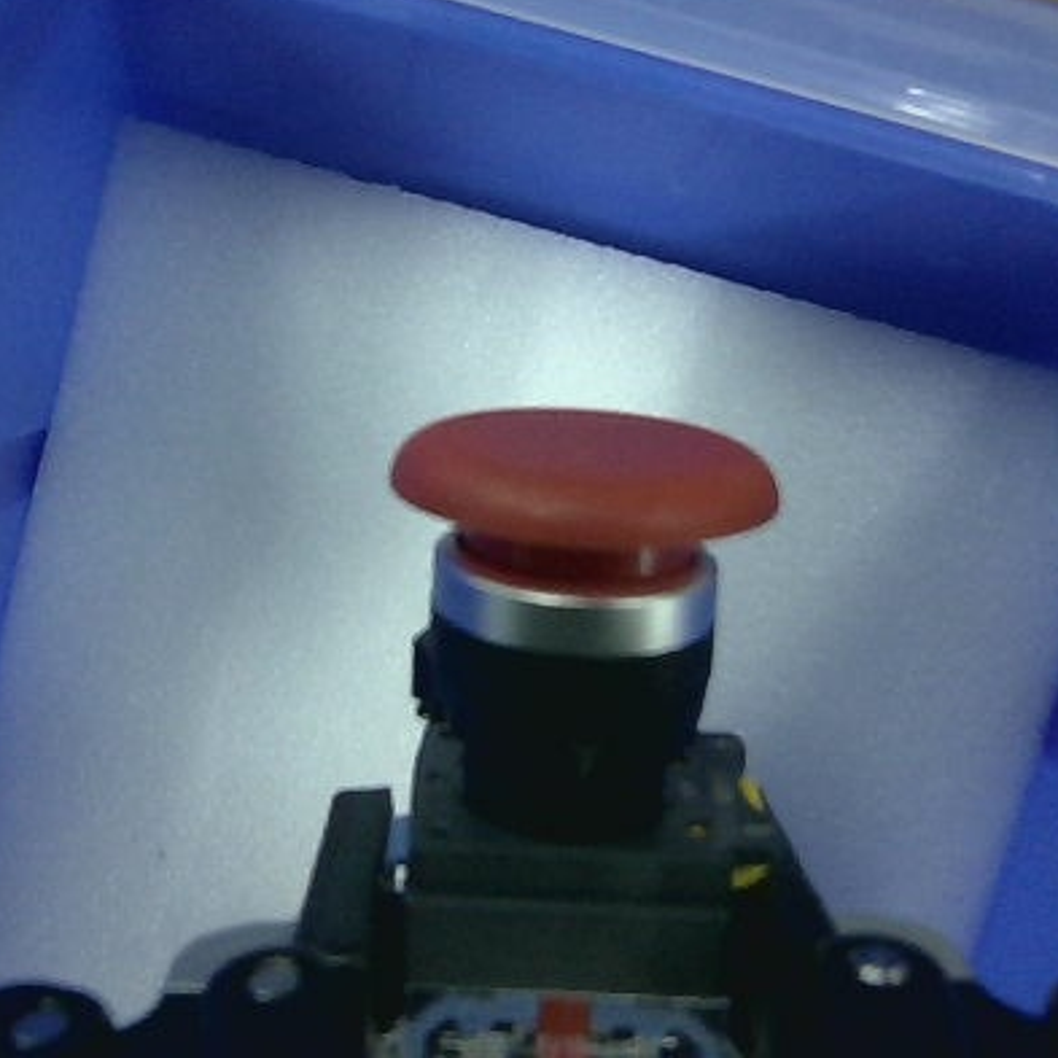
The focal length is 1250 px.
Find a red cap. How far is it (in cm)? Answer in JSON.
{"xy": [558, 494], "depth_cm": 12.6}
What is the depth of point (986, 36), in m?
0.180
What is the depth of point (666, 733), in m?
0.128
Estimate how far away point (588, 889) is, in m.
0.123
